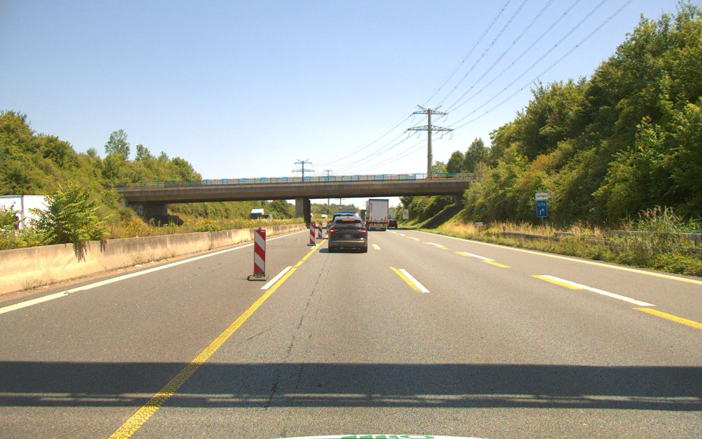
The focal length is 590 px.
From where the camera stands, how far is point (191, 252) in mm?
23968

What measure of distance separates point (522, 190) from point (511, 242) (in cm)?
1509

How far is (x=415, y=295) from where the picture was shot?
11.8 m

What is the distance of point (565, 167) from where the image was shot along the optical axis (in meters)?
44.5

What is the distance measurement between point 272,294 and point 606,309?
247 inches

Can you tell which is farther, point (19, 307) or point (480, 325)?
point (19, 307)

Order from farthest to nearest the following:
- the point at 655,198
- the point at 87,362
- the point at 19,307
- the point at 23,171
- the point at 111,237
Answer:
the point at 23,171
the point at 655,198
the point at 111,237
the point at 19,307
the point at 87,362

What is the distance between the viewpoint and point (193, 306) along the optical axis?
10140 mm

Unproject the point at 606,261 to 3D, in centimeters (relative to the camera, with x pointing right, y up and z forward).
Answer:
(965, -167, 2284)

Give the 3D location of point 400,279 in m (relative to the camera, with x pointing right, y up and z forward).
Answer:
(1.11, -1.54, 15.11)

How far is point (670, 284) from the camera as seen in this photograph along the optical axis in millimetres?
14705

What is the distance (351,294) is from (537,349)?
211 inches

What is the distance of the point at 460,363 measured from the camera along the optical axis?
6.28 m

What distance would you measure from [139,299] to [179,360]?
16.5 ft

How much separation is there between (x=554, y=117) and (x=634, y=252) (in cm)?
3753

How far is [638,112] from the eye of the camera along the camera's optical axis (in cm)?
3582

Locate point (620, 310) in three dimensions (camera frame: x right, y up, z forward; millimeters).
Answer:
(4664, -1583, 10434)

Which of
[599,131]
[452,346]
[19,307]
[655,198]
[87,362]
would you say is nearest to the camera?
[87,362]

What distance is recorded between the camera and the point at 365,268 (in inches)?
717

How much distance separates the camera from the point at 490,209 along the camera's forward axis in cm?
5381

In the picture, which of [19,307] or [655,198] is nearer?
[19,307]

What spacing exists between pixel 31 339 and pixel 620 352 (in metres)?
7.13

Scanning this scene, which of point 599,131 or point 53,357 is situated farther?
point 599,131
